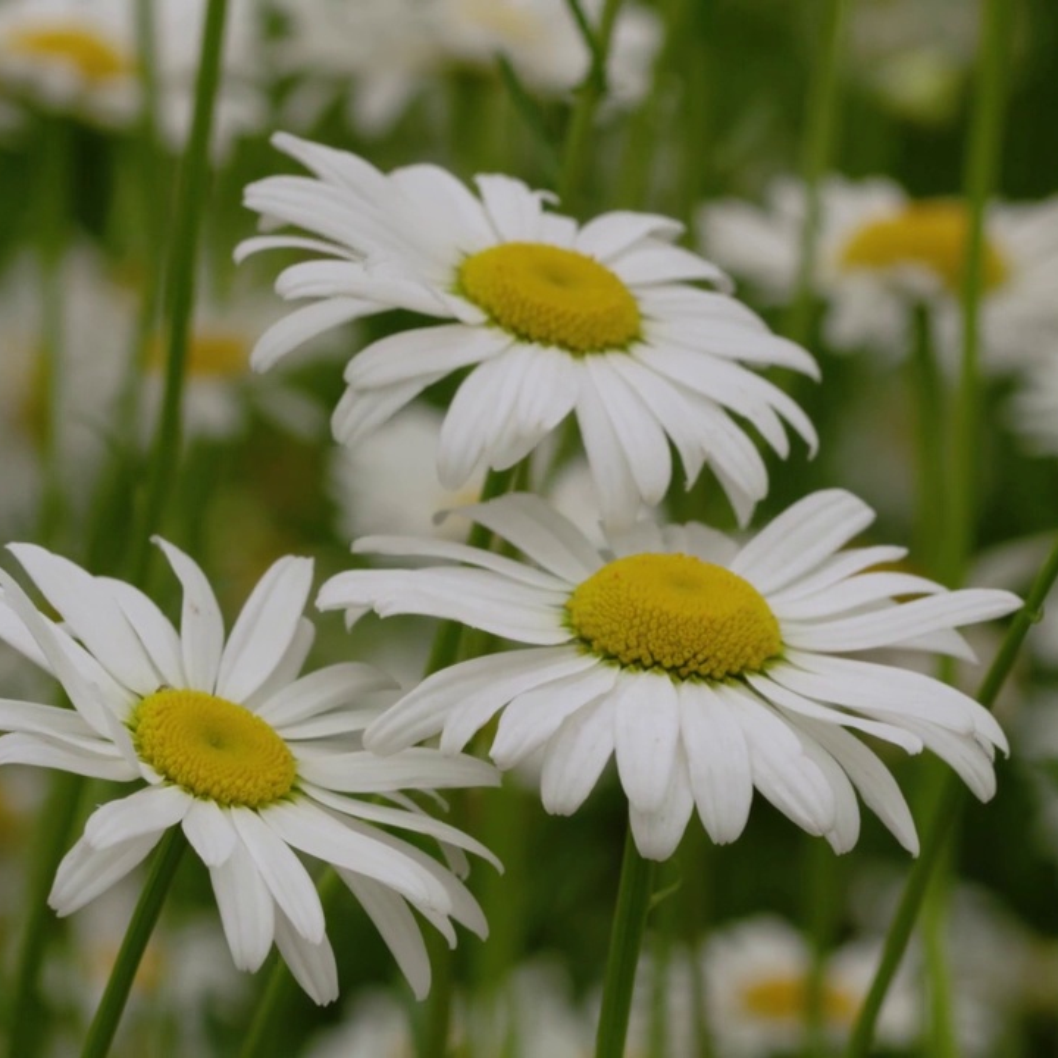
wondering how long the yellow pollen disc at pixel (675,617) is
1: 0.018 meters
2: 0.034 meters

1: 0.018 meters

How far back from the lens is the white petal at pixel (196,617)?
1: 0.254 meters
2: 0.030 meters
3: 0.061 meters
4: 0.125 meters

1: 0.254 meters

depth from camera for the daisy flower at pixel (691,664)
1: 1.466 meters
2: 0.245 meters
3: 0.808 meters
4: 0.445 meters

2: 0.245 meters

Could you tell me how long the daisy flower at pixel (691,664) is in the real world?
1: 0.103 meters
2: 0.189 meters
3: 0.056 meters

3: 0.056 meters

